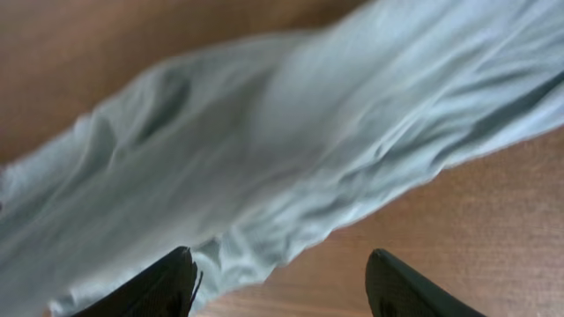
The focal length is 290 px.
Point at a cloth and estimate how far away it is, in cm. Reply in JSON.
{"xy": [291, 151], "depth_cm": 18.1}
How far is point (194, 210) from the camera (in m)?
0.210
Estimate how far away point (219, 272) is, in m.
0.208
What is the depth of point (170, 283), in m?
0.077
